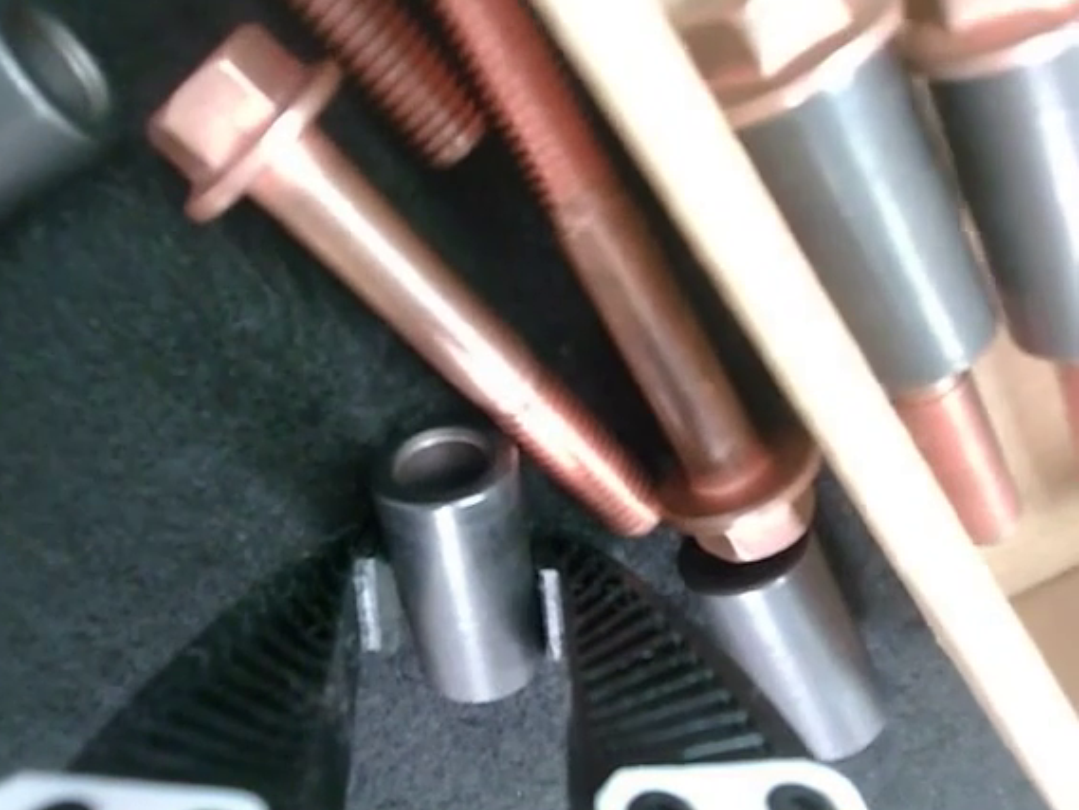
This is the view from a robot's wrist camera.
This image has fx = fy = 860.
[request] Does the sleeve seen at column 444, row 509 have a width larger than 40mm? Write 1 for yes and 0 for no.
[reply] 0
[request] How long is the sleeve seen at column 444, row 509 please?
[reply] approximately 39mm
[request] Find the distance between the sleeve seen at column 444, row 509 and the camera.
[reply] approximately 108mm
